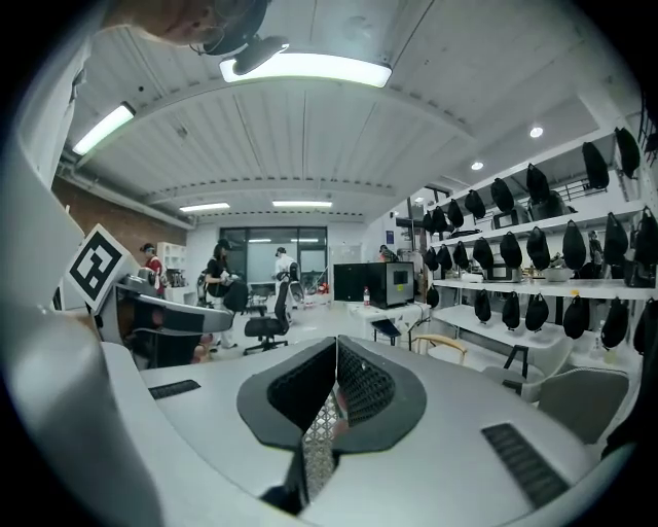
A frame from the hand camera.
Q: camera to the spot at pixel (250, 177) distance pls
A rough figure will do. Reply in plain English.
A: Maybe 2.5 meters.
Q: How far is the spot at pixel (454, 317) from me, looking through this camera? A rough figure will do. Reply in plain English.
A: Somewhere near 1.3 meters.
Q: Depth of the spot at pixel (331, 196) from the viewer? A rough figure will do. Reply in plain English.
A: The camera is 3.5 meters from the spot at pixel (331, 196).
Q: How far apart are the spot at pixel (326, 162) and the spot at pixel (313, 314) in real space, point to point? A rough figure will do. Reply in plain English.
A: Just about 3.4 meters.
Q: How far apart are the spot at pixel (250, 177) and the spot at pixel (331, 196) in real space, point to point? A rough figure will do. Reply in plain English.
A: Just about 1.8 meters.
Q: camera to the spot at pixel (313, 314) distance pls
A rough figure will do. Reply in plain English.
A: Close to 3.8 meters.
